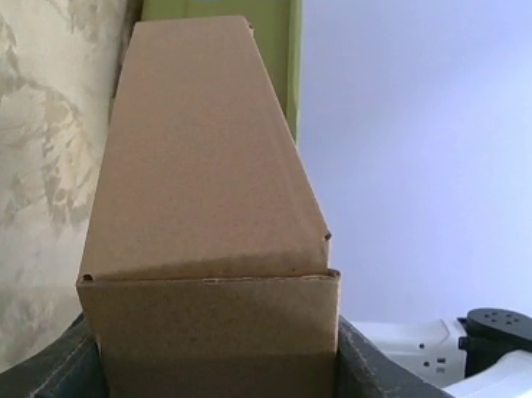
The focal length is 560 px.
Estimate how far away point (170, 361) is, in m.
0.120
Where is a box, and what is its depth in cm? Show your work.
Position in the image: (210, 290)
Endpoints: (80, 276), (327, 262)
Apparent size = sqrt((327 - 80)**2 + (276 - 262)**2) = 247 px
Physical size ~ 4.9 cm
Depth = focal length * physical size / apparent size = 560 * 4.9 / 247 = 11.1 cm
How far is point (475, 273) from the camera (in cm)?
89.3
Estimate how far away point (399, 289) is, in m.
0.907
